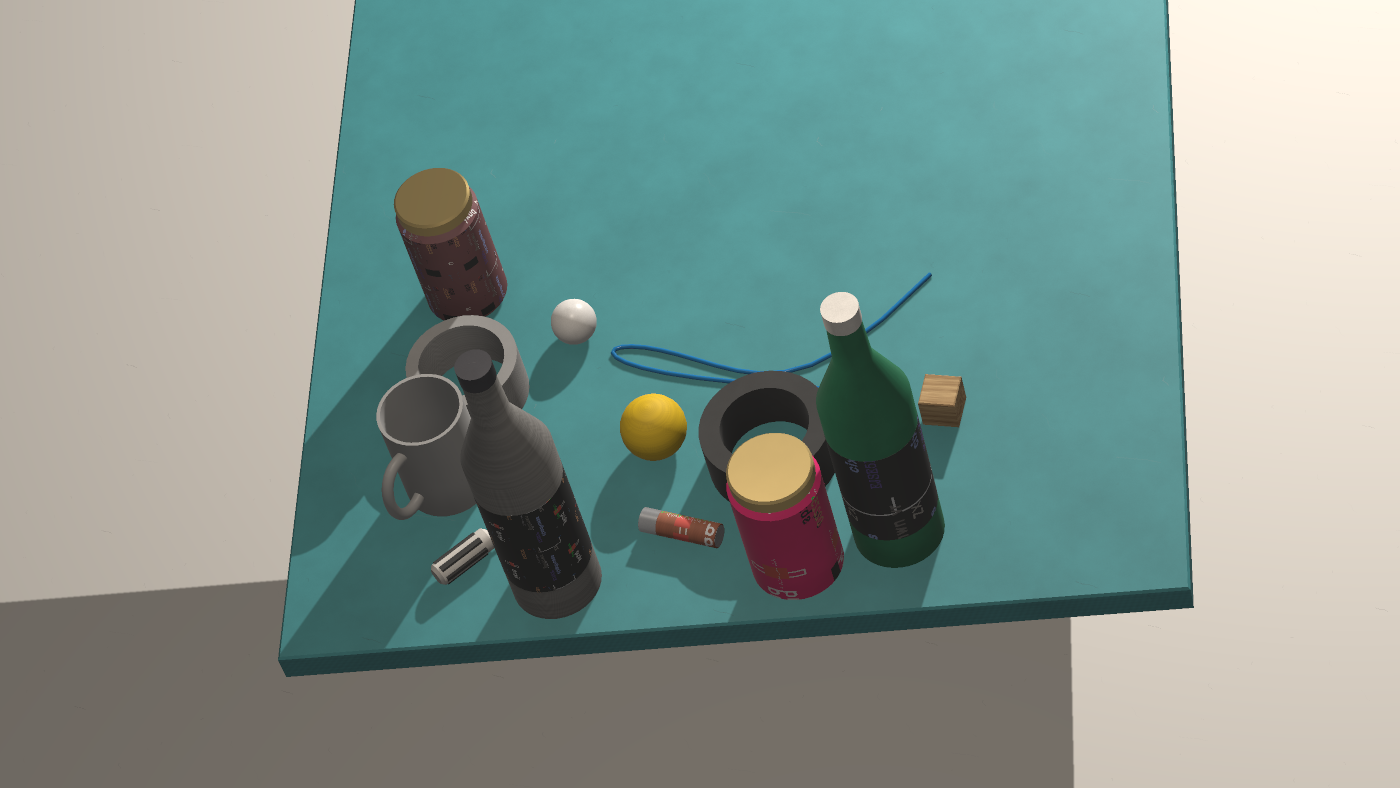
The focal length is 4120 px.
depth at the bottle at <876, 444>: 324 cm
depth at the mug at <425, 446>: 342 cm
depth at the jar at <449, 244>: 353 cm
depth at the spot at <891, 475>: 328 cm
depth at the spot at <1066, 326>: 349 cm
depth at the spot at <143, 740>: 437 cm
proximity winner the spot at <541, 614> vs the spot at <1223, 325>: the spot at <541, 614>
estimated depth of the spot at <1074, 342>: 348 cm
